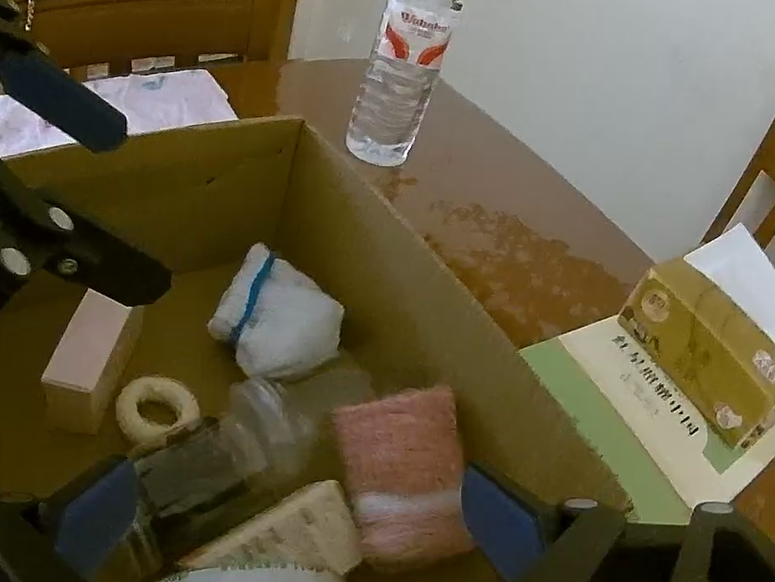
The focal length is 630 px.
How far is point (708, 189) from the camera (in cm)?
100.5
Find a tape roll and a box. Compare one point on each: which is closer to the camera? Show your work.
Tape roll: pixel (147, 390), depth ≈ 32.2 cm
Box: pixel (696, 333), depth ≈ 35.5 cm
Depths: 32.2 < 35.5
Answer: tape roll
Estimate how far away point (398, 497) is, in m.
0.260
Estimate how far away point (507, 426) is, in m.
0.262
